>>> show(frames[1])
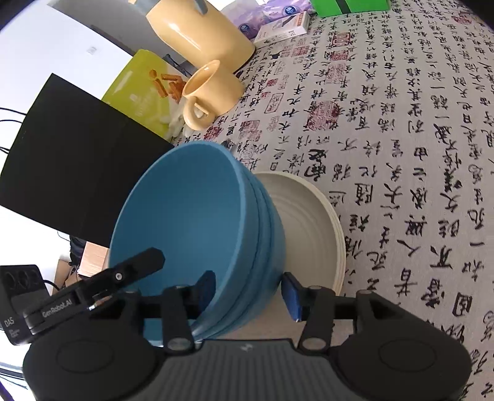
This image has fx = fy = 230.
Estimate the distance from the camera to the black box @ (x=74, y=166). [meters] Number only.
0.317
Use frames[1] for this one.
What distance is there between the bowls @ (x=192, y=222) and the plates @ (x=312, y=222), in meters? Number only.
0.111
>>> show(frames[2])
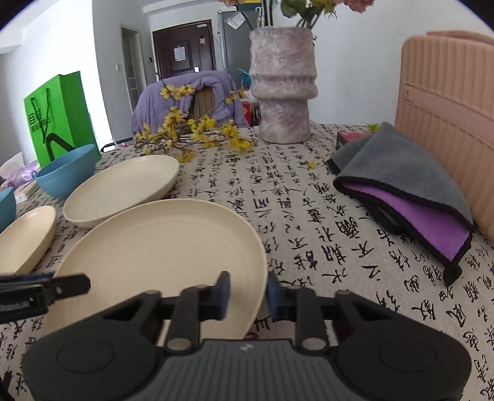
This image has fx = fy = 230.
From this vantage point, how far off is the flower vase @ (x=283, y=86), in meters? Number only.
0.361
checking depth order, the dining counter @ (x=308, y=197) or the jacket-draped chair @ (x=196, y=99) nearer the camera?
dining counter
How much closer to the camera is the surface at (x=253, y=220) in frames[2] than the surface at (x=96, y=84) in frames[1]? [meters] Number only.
1.513
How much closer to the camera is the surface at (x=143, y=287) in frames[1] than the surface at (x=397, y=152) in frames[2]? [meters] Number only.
0.054
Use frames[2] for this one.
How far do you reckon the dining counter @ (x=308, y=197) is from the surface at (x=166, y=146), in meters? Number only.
0.347
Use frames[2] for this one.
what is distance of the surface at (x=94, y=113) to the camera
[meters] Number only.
2.106
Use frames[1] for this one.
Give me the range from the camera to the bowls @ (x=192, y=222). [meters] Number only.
0.192
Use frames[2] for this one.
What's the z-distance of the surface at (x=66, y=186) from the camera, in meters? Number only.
0.321
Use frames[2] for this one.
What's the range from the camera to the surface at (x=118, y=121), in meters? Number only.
2.465
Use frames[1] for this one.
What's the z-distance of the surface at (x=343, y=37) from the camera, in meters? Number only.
0.286
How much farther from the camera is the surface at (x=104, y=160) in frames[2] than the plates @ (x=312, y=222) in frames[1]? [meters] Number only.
0.296
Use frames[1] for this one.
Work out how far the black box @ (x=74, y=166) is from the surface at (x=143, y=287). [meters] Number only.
0.304
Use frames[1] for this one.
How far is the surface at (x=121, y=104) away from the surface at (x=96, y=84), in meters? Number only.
2.317
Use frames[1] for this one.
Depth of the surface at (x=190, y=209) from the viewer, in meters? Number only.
0.192
